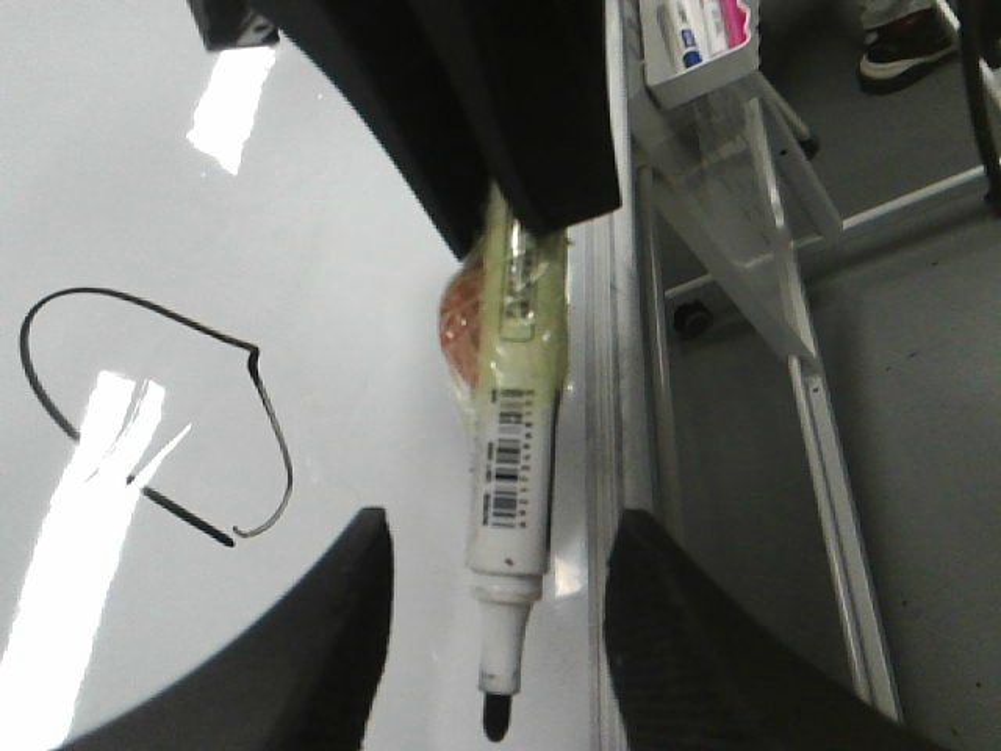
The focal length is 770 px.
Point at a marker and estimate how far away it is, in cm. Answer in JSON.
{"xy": [523, 304], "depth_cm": 11.8}
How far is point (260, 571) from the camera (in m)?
0.23
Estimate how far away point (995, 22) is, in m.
0.38
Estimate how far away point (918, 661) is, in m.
1.04
